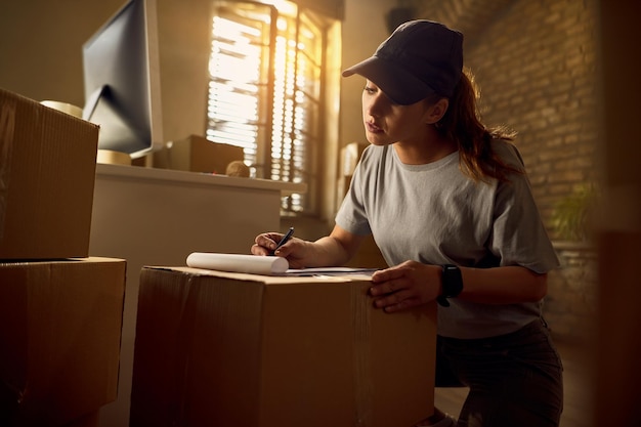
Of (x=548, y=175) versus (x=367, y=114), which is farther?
(x=548, y=175)

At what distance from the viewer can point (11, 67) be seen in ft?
7.04

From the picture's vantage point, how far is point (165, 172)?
44.5 inches

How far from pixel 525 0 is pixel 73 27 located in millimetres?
3707

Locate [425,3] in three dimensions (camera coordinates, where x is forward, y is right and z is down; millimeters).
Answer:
(4027, 900, -1799)

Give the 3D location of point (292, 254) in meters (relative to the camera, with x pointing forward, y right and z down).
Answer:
(0.94, -0.06, 0.08)

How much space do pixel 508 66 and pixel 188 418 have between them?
176 inches

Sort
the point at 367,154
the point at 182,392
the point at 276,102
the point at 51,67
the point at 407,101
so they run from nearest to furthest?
1. the point at 182,392
2. the point at 407,101
3. the point at 367,154
4. the point at 51,67
5. the point at 276,102

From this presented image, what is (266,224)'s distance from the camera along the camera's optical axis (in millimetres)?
1285

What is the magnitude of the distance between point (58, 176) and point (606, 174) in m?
0.89

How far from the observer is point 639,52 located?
2.58ft

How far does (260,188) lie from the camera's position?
4.18 ft

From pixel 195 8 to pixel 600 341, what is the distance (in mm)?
2682

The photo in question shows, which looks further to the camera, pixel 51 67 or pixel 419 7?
pixel 419 7

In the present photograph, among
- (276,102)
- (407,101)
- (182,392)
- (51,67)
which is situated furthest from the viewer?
(276,102)

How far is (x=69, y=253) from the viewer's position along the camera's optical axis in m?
0.75

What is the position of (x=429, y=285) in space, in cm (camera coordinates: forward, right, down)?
(71, 16, 11)

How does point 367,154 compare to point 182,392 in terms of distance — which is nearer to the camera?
point 182,392

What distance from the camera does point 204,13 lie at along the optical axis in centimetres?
279

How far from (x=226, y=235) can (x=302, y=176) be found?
2147 millimetres

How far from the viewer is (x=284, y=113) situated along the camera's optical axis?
10.1ft

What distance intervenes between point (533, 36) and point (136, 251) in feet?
13.5

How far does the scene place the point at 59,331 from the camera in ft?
2.33
